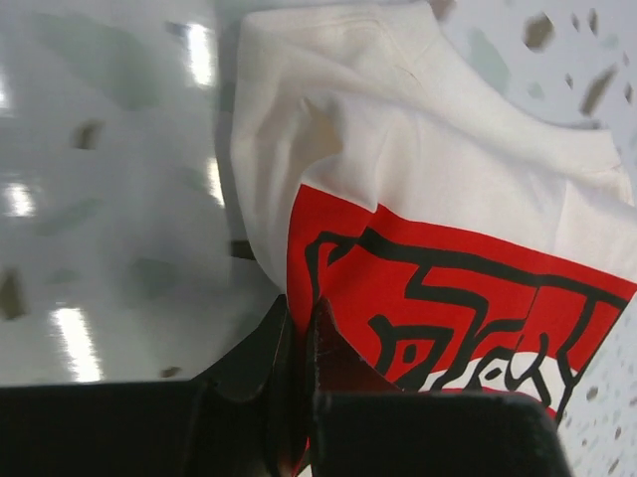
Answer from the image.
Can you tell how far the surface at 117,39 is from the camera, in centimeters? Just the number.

11

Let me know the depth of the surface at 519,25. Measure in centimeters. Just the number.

17

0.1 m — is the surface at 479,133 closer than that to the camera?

no

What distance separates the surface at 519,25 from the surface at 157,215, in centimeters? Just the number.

18

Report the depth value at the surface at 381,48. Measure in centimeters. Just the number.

15

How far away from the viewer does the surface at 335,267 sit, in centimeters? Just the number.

16

